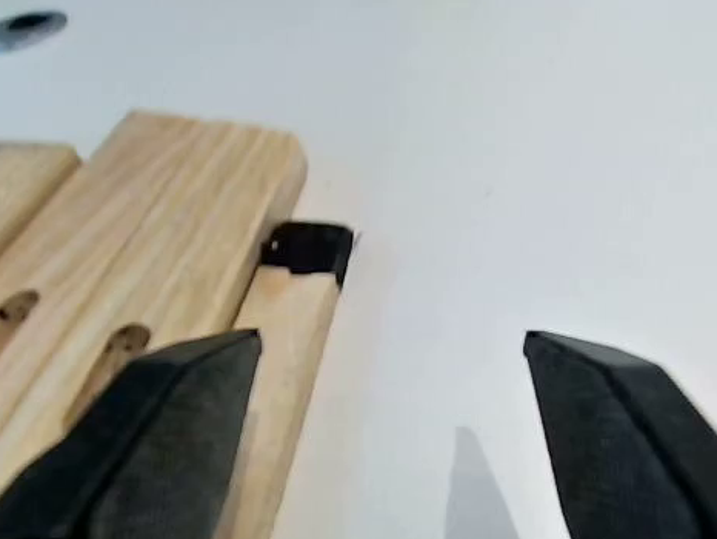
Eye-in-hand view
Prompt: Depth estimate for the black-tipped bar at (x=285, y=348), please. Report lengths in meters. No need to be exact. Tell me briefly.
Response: Relative to the camera, the black-tipped bar at (x=285, y=348) sits at a depth of 0.13 meters.

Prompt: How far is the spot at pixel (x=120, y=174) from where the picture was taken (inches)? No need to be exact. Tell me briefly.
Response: The range from the camera to the spot at pixel (x=120, y=174) is 6 inches.

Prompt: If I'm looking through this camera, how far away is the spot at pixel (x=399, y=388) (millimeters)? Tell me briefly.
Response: The range from the camera to the spot at pixel (x=399, y=388) is 125 millimeters.

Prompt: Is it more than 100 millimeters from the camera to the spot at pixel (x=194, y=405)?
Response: No.

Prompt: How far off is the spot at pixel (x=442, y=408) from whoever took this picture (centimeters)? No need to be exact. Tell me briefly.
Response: The camera is separated from the spot at pixel (x=442, y=408) by 12 centimeters.

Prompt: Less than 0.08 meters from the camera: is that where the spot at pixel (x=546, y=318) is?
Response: No.

